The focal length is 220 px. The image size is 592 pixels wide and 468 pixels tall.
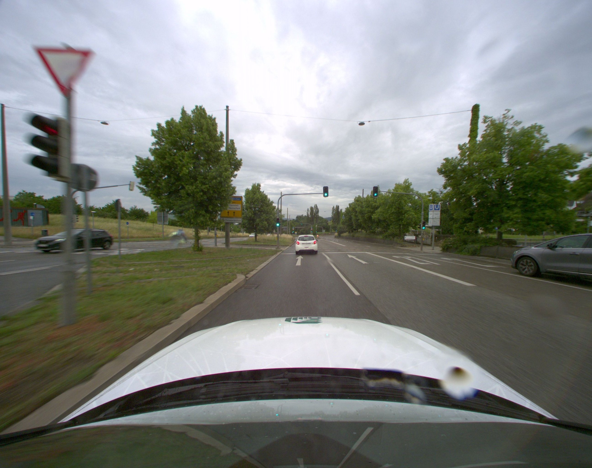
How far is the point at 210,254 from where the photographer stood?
13.5 meters

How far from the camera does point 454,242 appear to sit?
57.2 feet

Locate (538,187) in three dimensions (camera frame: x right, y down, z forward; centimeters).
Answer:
(1436, -267, 1336)

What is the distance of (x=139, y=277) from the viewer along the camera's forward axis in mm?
6844

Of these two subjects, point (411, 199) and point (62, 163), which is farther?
point (411, 199)

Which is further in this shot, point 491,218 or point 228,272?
point 491,218

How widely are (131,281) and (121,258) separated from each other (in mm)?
6122

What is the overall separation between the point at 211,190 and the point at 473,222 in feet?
62.1

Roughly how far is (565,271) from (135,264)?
15831mm

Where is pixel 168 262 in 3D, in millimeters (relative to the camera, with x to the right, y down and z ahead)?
(-6193, 1397, 10408)

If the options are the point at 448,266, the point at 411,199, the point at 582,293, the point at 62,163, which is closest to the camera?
the point at 62,163

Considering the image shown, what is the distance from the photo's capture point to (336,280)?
6974 millimetres

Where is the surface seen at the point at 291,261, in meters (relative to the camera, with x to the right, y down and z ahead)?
(-0.48, 1.55, 12.01)

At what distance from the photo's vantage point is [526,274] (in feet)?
27.3

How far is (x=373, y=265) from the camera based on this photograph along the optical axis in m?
9.91

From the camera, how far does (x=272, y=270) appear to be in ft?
30.8

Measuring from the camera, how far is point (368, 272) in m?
8.40

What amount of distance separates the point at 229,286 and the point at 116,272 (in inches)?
199

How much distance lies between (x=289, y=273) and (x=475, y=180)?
14.2 meters

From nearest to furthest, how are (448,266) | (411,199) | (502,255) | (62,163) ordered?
(62,163)
(448,266)
(502,255)
(411,199)

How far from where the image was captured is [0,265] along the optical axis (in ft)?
30.1

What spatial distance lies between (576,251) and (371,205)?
108 ft
